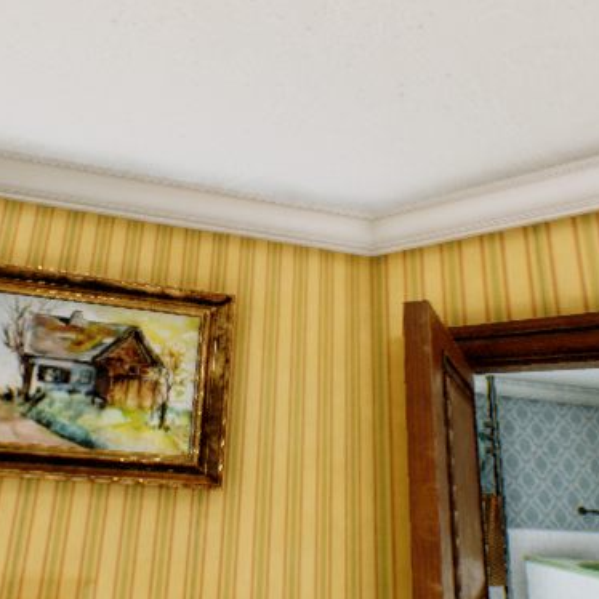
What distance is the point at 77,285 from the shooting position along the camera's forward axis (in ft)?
8.17

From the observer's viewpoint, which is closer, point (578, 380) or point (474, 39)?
point (474, 39)

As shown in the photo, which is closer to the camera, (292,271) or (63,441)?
(63,441)

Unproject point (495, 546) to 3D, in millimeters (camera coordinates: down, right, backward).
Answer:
(3184, 2453, -7008)

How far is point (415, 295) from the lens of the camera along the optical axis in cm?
298

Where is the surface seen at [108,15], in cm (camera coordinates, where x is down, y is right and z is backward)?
(-101, -69, -175)

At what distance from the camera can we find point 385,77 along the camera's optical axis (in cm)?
210

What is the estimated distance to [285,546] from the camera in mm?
2531

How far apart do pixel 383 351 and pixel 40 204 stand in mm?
2047

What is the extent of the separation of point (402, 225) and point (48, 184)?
198cm

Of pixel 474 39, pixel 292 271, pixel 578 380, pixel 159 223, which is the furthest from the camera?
pixel 578 380

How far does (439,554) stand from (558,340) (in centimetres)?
134

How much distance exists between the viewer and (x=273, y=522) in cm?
254

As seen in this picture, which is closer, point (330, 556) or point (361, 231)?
point (330, 556)

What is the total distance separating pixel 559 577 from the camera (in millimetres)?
6846

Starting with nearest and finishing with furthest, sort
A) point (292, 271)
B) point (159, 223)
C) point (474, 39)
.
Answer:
point (474, 39) → point (159, 223) → point (292, 271)

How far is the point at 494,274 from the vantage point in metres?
2.80

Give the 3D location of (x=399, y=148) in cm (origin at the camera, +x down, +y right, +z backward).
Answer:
(-72, 46, -254)

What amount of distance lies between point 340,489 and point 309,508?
19cm

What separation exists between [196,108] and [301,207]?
0.94m

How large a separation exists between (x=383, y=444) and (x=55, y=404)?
1.71 metres

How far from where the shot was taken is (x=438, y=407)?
168cm

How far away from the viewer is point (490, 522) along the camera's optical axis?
707 centimetres
